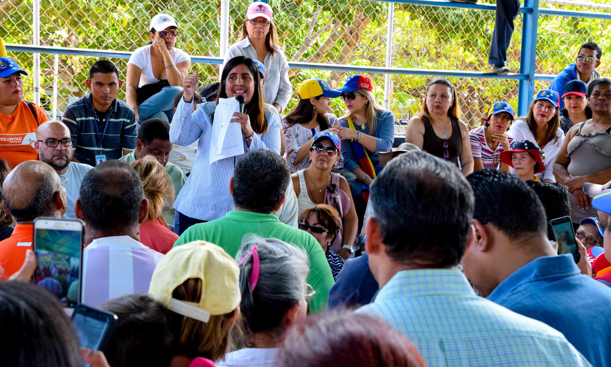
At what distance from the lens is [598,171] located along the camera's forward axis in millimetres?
10437

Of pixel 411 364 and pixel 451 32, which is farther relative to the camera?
pixel 451 32

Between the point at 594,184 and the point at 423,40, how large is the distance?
5.64 m

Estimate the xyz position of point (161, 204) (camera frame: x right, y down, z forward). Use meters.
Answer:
(-0.77, 0.11, 6.34)

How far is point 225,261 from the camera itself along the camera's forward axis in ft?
10.4

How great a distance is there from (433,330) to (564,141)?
901 centimetres

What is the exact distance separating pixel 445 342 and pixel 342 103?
16150mm

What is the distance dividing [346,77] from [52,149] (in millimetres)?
8166

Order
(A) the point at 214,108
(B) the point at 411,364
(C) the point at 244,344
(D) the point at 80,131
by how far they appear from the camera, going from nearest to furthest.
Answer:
1. (B) the point at 411,364
2. (C) the point at 244,344
3. (A) the point at 214,108
4. (D) the point at 80,131

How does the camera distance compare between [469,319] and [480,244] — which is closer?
[469,319]

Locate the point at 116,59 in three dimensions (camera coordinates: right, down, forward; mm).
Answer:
(-2620, -1714, 16375)

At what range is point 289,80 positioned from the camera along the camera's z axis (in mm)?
11383

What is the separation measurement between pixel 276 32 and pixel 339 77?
7397 mm

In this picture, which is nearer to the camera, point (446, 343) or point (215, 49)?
point (446, 343)

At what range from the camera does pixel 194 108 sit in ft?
32.3

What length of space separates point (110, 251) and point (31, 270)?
147cm

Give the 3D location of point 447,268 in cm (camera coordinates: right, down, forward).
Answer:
(31, 19, 259)

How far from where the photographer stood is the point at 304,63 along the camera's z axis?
38.4ft

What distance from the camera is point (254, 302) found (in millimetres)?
3594

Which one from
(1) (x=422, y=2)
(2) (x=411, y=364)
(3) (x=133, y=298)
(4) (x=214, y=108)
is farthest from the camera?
(1) (x=422, y=2)

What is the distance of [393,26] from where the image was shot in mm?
13211

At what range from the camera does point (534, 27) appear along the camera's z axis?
42.4 feet

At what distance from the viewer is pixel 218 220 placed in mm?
5129
